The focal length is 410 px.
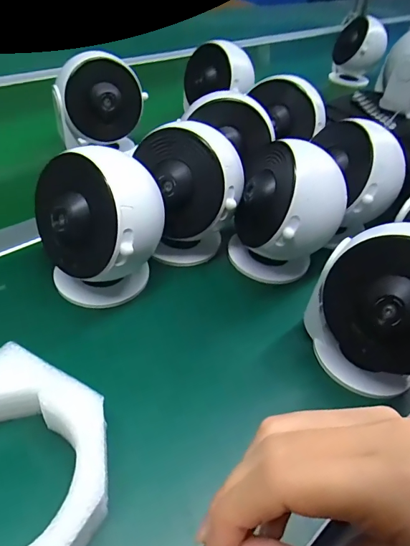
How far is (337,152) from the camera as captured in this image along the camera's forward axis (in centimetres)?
41.2

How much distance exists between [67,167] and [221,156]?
0.418 feet

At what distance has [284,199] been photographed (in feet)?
1.098

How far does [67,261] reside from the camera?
33.1 cm

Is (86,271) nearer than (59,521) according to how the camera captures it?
No

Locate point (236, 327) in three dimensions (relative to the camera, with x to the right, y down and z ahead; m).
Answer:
(0.028, 0.048, 0.362)

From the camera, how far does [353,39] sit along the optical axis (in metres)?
0.834

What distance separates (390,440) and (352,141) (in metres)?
0.339

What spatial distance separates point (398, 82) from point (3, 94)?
0.640 metres

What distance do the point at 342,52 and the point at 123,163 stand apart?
2.416 feet

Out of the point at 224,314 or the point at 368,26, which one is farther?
the point at 368,26

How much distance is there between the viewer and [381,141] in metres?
0.385

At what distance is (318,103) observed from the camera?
473 millimetres

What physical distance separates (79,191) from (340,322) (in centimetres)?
22.0

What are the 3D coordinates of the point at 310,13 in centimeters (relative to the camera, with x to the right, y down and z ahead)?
(38.2, -94.3, 148.6)

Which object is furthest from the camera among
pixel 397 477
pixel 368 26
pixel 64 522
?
pixel 368 26

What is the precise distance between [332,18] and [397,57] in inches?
38.93

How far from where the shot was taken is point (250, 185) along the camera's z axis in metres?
0.366

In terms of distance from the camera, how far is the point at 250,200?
1.205 feet

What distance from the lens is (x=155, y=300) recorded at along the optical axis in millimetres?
375

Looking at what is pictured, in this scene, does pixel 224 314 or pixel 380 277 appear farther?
pixel 224 314

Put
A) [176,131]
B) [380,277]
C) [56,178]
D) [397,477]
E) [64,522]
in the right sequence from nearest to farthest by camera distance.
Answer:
[397,477] → [64,522] → [380,277] → [56,178] → [176,131]

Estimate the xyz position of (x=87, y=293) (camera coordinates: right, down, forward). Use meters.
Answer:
(-0.105, 0.018, 0.365)
